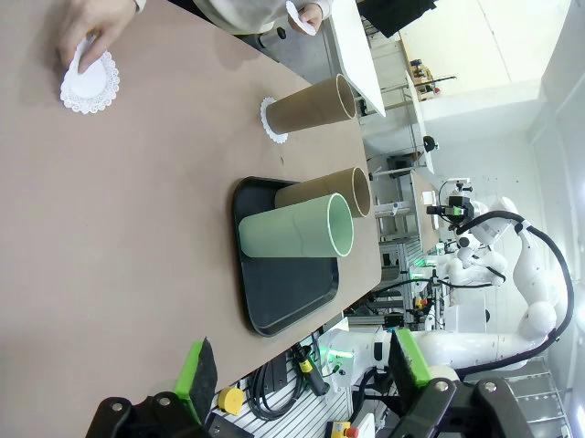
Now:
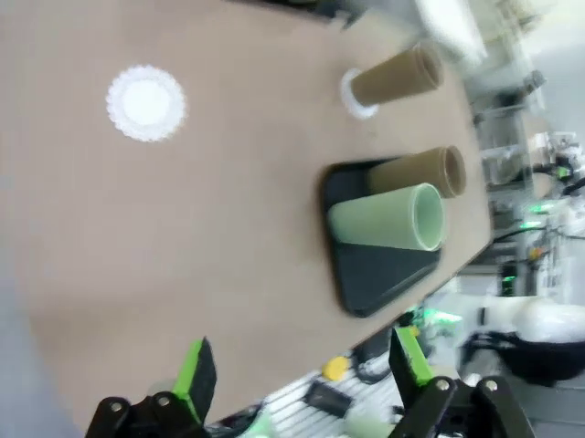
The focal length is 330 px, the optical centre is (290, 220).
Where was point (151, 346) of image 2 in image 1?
[50, 339]
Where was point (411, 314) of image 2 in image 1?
[308, 348]
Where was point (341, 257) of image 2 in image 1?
[247, 271]
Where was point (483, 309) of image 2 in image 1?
[377, 344]
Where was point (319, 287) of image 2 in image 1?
[225, 300]
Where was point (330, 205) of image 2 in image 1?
[241, 218]
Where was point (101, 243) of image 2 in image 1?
[11, 206]
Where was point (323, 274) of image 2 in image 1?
[229, 286]
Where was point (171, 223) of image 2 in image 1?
[86, 201]
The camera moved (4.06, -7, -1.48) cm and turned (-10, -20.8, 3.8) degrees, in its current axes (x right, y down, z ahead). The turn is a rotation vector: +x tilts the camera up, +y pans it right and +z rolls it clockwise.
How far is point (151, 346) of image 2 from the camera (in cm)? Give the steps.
In image 1: (50, 339)
Lens distortion: too large to triangulate
Depth ≈ 34.2 cm
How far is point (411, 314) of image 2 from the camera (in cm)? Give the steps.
In image 1: (308, 348)
Lens distortion: too large to triangulate
Depth ≈ 83.7 cm
